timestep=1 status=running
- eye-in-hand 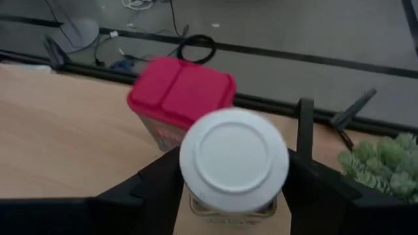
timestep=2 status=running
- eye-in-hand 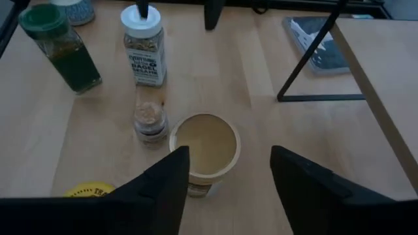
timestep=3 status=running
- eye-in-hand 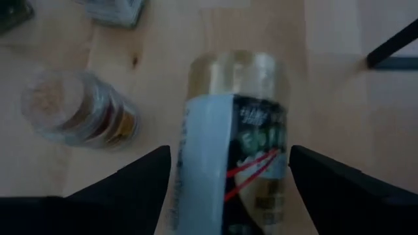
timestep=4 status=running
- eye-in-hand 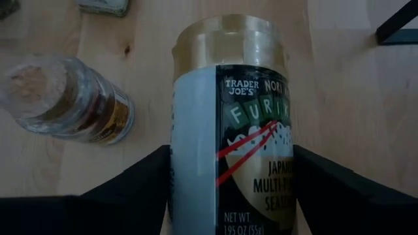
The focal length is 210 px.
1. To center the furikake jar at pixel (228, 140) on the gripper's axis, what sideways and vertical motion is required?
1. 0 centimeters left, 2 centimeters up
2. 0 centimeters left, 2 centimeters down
1
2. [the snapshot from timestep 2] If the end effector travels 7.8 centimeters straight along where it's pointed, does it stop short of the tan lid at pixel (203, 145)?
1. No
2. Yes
1
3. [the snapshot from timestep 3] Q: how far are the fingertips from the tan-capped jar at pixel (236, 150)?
2 centimeters
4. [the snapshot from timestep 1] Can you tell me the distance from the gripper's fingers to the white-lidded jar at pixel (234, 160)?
3 centimeters
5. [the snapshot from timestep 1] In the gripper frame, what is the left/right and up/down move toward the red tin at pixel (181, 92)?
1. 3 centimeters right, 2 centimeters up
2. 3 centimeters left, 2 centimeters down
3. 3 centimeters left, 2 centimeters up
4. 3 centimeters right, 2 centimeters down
3
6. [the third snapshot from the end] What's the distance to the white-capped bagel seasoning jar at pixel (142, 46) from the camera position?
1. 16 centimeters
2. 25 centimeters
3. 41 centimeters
2
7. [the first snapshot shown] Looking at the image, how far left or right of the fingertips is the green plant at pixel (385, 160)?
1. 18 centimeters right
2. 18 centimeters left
1
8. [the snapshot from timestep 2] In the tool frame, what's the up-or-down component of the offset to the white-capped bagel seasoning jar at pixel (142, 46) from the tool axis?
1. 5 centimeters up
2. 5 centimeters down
1
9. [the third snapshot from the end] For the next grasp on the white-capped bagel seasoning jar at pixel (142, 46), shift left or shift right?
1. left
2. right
1
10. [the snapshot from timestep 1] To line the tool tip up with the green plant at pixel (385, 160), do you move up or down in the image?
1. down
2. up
1
